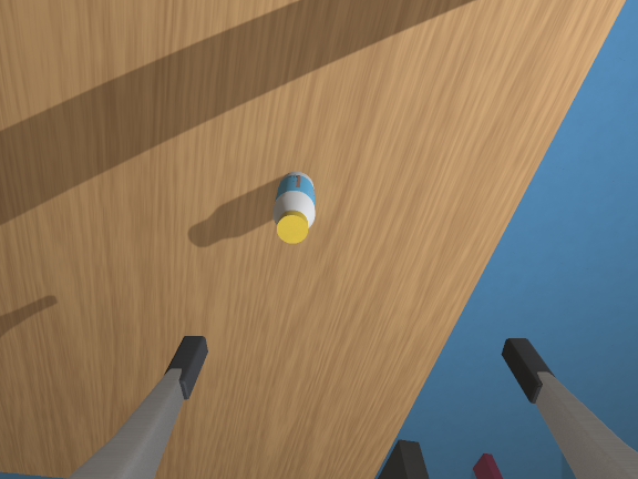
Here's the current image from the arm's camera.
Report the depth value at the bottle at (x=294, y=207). 35.2 centimeters
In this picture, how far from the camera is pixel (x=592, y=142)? 133.9 centimeters
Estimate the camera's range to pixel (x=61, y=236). 47.3 centimeters
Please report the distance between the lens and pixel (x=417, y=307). 54.0 centimeters
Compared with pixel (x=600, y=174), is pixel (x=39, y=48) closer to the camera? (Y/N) Y
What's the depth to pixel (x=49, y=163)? 43.0 centimeters
